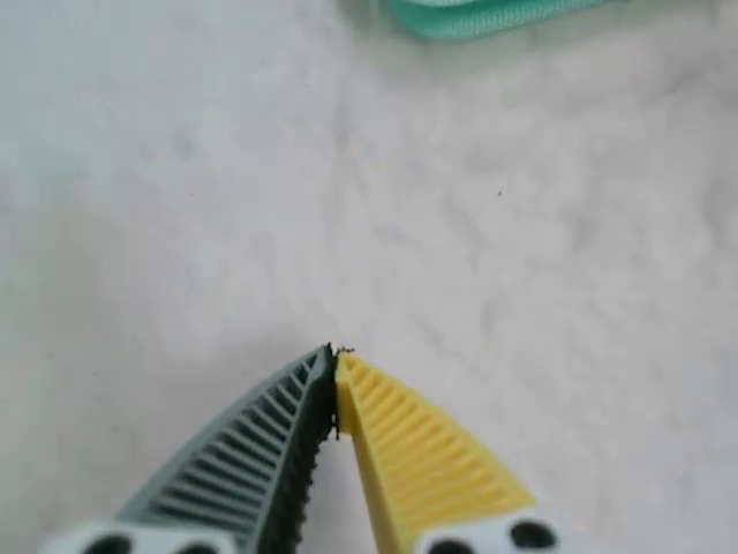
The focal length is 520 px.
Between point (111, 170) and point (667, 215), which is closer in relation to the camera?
point (667, 215)

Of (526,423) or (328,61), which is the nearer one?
(526,423)

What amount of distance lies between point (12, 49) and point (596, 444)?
0.237 metres

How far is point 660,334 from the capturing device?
0.471 ft

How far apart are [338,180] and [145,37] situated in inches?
3.54

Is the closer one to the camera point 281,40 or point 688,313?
point 688,313

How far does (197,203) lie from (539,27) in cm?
12.2

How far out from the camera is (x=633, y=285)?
0.482 ft

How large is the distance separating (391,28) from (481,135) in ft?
0.157

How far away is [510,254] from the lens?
15.4 centimetres

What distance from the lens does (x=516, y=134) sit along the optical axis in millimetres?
159

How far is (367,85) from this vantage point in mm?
170

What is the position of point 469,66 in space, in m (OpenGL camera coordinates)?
(0.032, 0.066, -0.165)

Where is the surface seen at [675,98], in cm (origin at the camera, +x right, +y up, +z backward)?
(9.0, 5.2, -15.3)

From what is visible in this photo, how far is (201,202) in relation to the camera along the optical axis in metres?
0.172

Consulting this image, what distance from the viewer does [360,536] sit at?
0.483 feet

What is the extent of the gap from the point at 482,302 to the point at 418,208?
0.114ft

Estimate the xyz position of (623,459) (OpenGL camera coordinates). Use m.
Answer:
(0.068, -0.049, -0.140)

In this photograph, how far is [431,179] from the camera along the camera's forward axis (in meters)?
0.161

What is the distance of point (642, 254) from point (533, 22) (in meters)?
0.079

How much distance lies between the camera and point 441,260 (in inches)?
6.17
